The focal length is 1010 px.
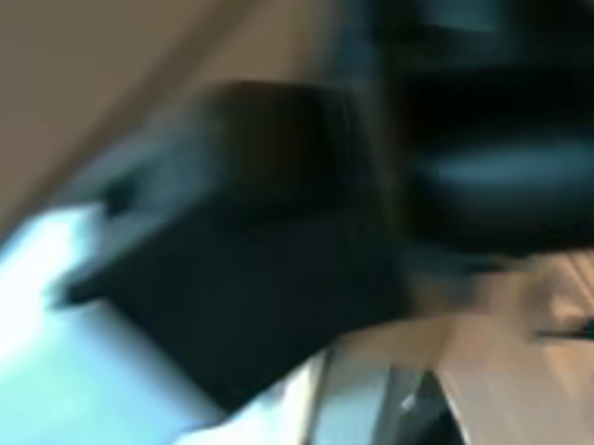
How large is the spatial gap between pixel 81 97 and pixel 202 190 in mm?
651

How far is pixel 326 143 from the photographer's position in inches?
9.82

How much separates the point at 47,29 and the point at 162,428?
635 mm

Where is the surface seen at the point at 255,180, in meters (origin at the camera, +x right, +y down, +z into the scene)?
(-0.008, -0.009, 0.234)

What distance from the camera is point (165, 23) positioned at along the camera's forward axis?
839mm

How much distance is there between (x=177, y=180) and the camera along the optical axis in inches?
9.69

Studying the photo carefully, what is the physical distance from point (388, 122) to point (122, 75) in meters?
0.64

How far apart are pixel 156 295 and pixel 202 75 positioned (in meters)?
0.63

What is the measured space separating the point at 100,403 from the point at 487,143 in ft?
0.37

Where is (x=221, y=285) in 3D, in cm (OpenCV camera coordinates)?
(-1.6, 1.5, 24.2)

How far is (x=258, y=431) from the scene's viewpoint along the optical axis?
2455 mm

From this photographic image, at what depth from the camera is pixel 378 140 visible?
236 millimetres

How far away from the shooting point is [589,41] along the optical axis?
0.23 metres

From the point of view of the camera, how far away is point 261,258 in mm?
238

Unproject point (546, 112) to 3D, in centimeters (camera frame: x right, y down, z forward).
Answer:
(6.1, -2.7, 24.1)

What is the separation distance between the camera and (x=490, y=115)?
0.805 ft

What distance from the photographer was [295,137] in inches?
9.77
